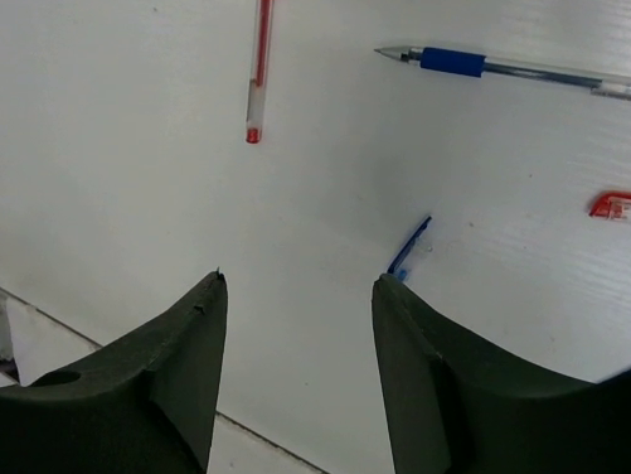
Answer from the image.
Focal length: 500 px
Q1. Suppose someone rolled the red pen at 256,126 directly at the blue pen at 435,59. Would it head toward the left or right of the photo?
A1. right

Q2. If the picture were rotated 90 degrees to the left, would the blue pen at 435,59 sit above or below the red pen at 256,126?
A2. above

